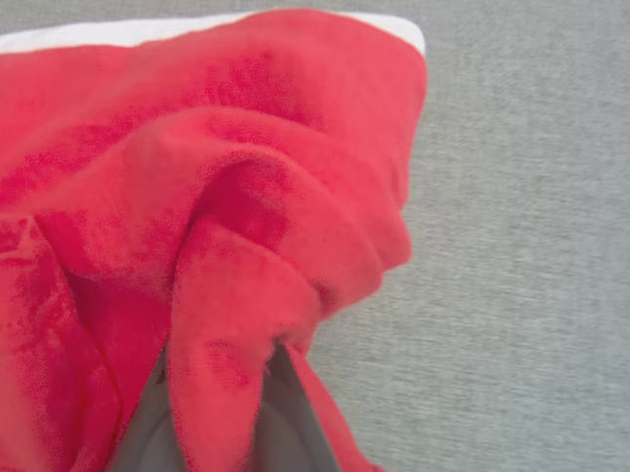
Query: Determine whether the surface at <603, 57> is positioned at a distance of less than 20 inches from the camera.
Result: Yes.
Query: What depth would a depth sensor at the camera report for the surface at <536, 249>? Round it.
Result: Around 7 inches.
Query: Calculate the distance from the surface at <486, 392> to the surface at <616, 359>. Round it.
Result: Around 2 inches.
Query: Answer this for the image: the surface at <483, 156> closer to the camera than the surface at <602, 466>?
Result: No.
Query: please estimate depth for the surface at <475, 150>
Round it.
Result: Around 8 inches.
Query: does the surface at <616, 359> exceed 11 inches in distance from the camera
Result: No.
